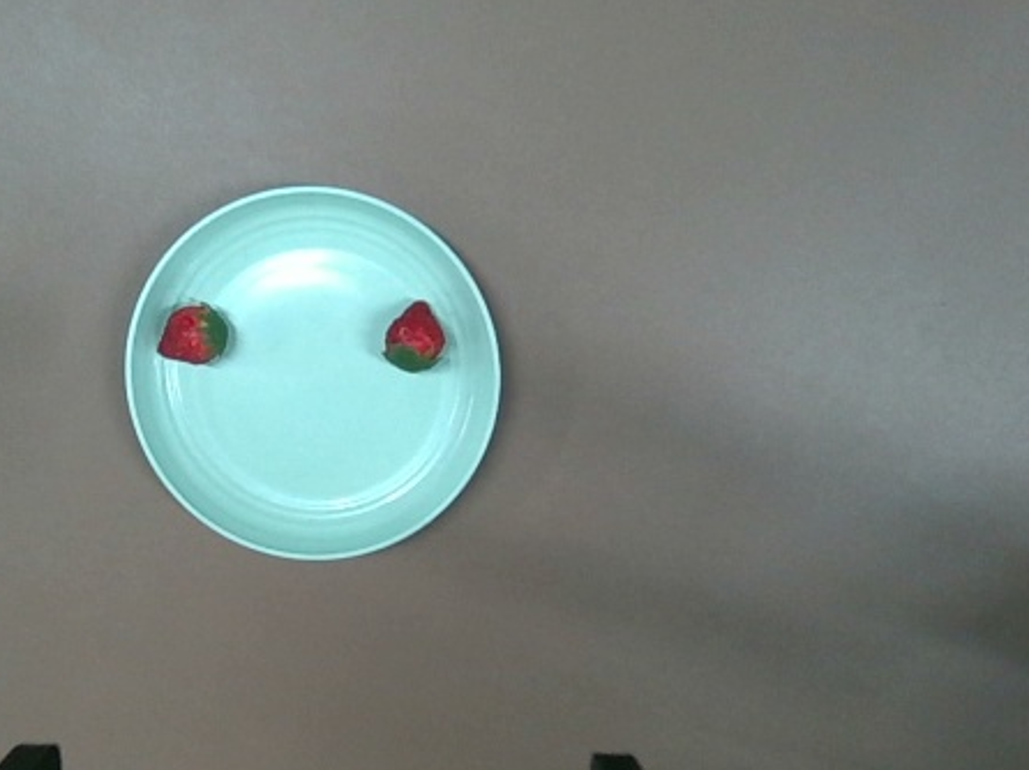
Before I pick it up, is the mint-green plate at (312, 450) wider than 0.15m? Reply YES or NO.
YES
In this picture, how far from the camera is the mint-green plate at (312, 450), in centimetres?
50.3cm
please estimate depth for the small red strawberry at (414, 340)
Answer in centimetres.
46.0cm
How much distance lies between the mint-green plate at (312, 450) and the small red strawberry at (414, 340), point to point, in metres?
0.090m
